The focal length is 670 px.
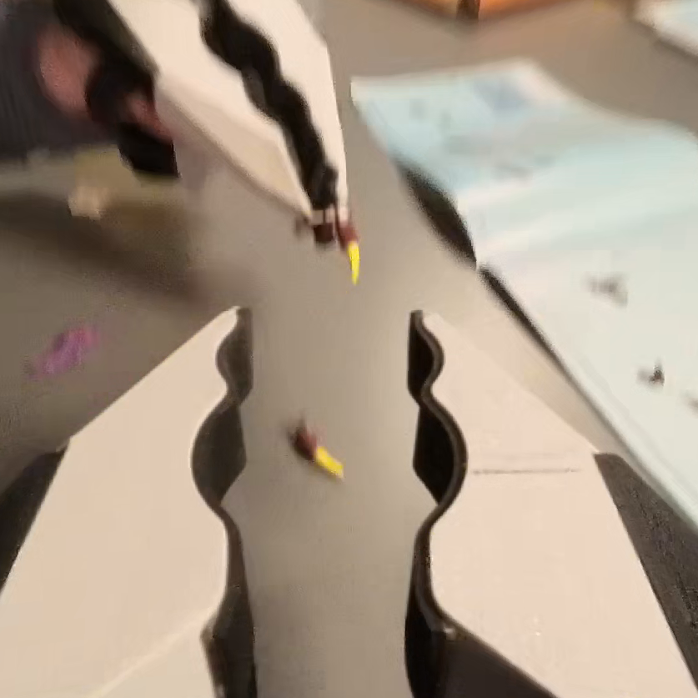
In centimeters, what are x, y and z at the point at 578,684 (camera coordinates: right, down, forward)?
(2.2, 3.3, 6.4)

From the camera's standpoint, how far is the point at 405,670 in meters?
0.170

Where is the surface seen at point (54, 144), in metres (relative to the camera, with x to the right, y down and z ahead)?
(-0.143, -0.098, 0.328)

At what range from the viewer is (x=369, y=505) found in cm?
20.7

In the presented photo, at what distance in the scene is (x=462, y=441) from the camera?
3.79 inches

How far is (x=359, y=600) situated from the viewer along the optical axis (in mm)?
185

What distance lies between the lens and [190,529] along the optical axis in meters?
0.081

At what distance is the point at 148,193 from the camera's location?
13.84 inches

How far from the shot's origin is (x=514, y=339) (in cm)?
26.1

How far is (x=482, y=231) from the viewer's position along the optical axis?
0.299 m

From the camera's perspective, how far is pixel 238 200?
34.2cm
